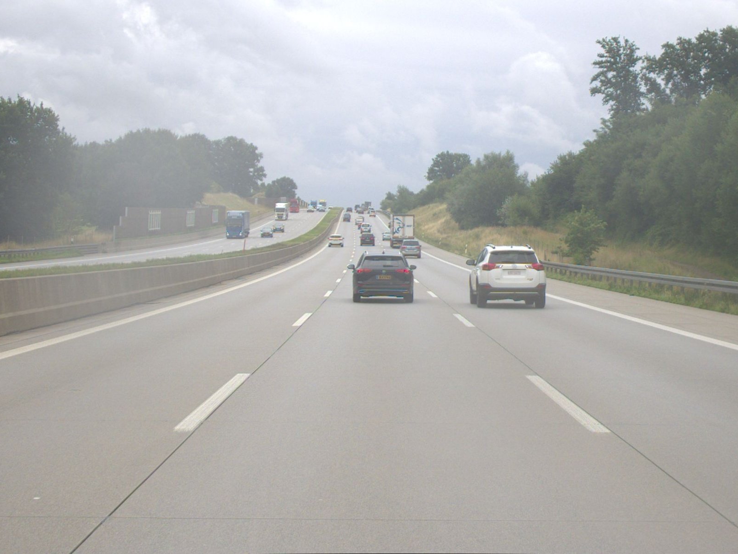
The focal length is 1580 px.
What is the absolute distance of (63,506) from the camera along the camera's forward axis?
369 inches

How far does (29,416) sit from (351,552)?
690 cm

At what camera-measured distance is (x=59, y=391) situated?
16797 millimetres

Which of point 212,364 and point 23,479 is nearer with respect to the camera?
point 23,479

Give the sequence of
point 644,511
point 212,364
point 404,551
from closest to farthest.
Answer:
point 404,551
point 644,511
point 212,364

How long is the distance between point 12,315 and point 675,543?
825 inches

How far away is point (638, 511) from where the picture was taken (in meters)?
9.42

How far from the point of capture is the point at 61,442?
40.8ft

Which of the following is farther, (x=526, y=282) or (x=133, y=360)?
(x=526, y=282)

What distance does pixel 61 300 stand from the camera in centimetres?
3165

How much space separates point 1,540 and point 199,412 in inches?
253

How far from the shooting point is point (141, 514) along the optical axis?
9024mm

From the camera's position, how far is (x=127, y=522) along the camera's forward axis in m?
8.88

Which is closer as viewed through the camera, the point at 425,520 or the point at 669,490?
the point at 425,520

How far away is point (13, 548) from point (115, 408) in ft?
23.2

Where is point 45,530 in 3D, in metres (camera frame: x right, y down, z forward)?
(-1.76, 1.37, 8.66)

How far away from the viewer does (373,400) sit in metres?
16.0

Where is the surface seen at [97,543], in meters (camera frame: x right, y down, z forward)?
(-1.43, 1.39, 8.35)

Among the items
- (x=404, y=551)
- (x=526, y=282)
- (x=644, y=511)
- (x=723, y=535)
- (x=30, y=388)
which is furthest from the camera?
(x=526, y=282)

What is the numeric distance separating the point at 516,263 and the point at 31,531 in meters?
31.6

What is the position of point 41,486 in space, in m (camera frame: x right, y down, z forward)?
(-2.09, 1.33, 10.10)

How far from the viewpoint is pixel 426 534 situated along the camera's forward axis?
865cm

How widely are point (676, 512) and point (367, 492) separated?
1.93 metres
